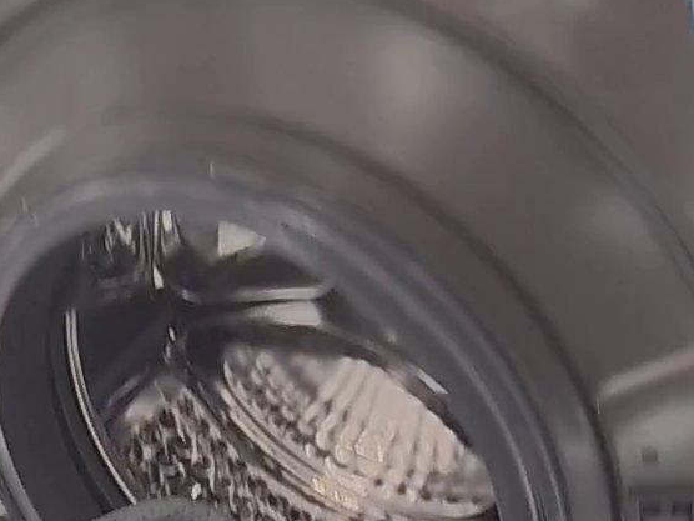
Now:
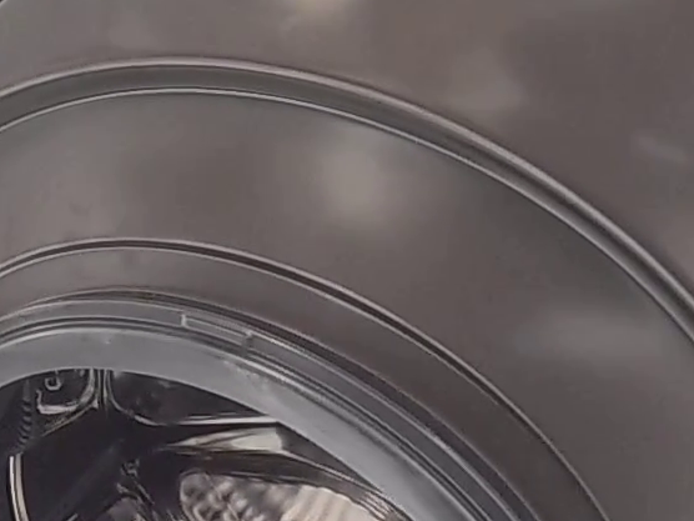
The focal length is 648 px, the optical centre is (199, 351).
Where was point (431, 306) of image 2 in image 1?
[416, 160]
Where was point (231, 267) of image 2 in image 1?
[252, 129]
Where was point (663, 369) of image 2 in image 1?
[609, 216]
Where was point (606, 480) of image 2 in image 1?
[565, 315]
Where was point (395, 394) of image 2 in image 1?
[387, 236]
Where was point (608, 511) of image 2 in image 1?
[568, 344]
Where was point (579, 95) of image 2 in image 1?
out of view
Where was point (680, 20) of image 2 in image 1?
out of view
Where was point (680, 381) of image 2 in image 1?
[624, 228]
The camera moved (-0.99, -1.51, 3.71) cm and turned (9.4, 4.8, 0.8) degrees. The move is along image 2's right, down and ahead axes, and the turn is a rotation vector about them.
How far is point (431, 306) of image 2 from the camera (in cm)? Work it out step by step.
In image 1: (416, 160)
Lens distortion: too large to triangulate
Estimated depth ≈ 15.4 cm
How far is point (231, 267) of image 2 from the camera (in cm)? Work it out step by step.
In image 1: (252, 129)
Lens distortion: too large to triangulate
Estimated depth ≈ 17.8 cm
